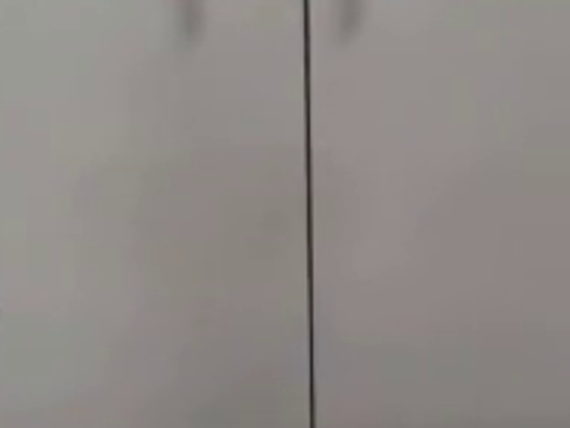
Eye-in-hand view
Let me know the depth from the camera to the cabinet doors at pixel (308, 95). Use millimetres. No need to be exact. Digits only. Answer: 517
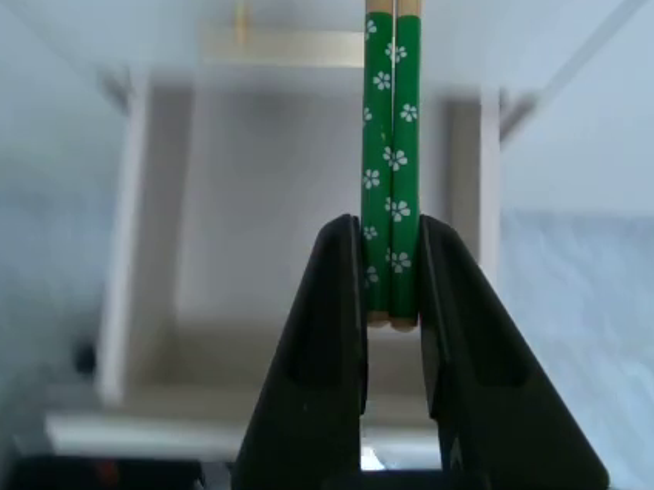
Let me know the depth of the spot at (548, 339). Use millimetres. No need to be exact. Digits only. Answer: 933
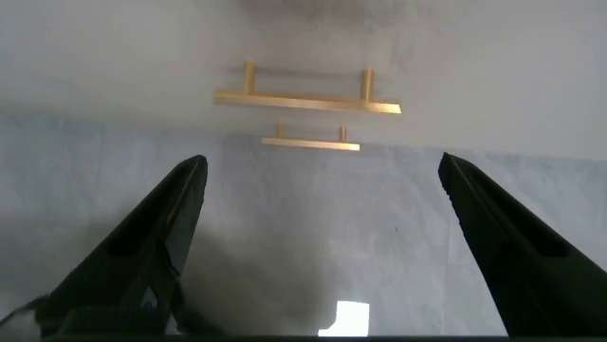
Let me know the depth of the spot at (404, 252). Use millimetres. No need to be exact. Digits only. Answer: 638
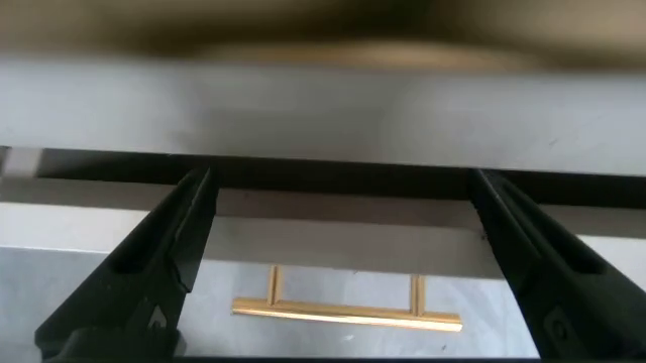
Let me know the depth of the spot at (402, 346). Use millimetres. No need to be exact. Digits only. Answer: 584
